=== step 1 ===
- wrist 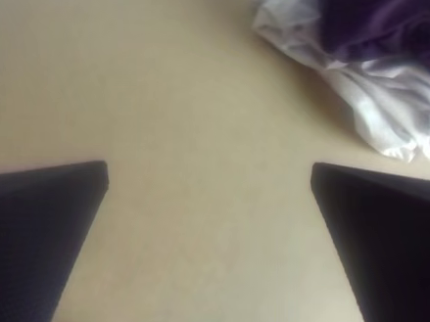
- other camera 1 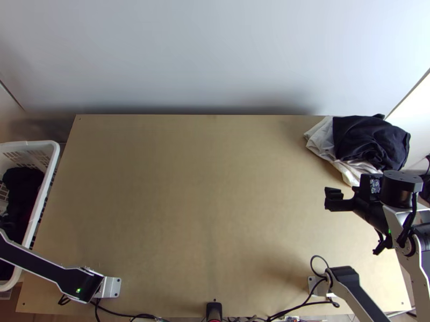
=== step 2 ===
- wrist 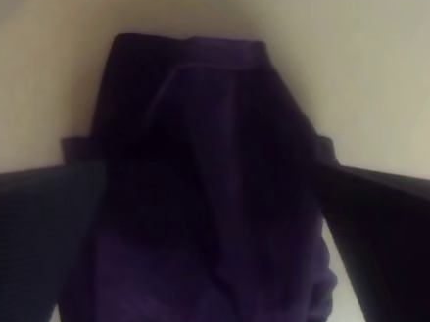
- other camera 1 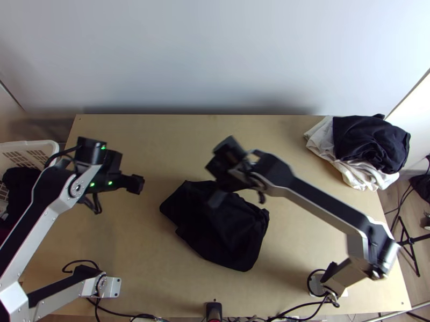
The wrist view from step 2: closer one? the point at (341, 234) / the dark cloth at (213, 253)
the point at (341, 234)
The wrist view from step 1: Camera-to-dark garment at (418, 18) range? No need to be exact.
25 centimeters
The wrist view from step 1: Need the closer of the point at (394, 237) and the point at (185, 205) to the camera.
the point at (394, 237)
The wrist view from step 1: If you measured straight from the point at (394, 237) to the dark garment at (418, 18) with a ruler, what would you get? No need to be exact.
27 centimeters
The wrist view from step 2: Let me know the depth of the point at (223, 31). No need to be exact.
30 centimeters
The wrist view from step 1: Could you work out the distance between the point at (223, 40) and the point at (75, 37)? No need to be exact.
22 centimeters
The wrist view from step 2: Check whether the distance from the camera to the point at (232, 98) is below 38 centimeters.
yes
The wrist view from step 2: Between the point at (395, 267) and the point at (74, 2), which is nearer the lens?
the point at (395, 267)
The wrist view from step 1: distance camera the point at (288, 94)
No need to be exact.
39 centimeters
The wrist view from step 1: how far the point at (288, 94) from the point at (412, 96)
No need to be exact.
15 centimeters
